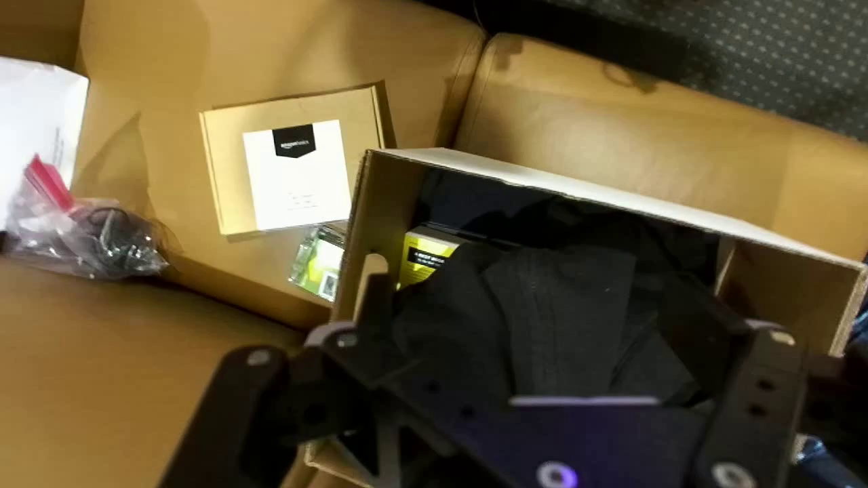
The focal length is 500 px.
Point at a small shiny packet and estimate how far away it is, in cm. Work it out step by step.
Position in the image: (319, 264)
Edges: (311, 293), (328, 224)
Span in the image = √((328 − 311)² + (293 − 224)²) = 71 px
Actual span ≈ 9.8 cm
Depth = focal length × actual span / span in the image = 500 × 9.8 / 71 = 69.0 cm
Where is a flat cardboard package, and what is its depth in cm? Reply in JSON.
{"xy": [291, 170], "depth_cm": 70.0}
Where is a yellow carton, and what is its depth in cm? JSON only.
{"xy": [424, 257], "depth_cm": 61.6}
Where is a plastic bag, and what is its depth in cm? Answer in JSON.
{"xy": [102, 238], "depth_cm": 73.2}
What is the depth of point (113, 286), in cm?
71.1
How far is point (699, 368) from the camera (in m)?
0.14
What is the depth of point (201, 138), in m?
0.74
